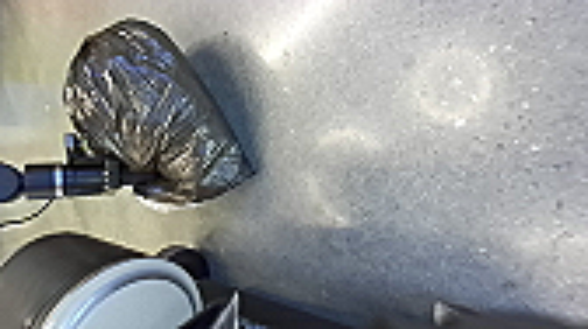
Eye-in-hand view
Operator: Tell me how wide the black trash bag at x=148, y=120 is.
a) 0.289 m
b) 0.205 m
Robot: b) 0.205 m
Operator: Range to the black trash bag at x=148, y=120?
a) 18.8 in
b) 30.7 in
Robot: a) 18.8 in
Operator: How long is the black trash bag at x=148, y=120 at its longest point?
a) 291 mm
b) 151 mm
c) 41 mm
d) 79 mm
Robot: a) 291 mm
